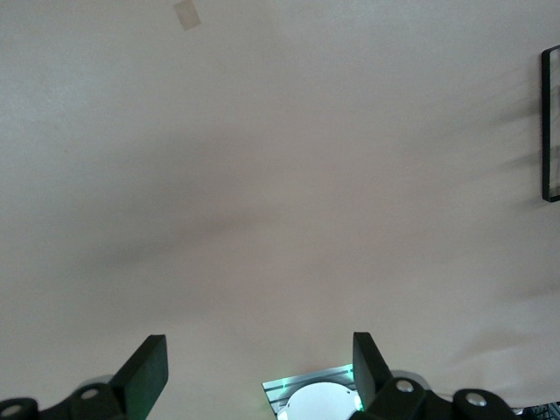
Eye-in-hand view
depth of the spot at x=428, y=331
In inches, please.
25.1 inches.
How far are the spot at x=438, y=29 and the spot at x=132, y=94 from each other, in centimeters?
40.5 centimeters.
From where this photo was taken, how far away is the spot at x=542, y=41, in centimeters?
43.8 centimeters.
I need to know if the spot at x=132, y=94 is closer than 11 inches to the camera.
No.
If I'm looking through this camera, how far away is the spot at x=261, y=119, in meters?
0.467 meters.
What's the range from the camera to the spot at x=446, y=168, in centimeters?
50.6 centimeters.
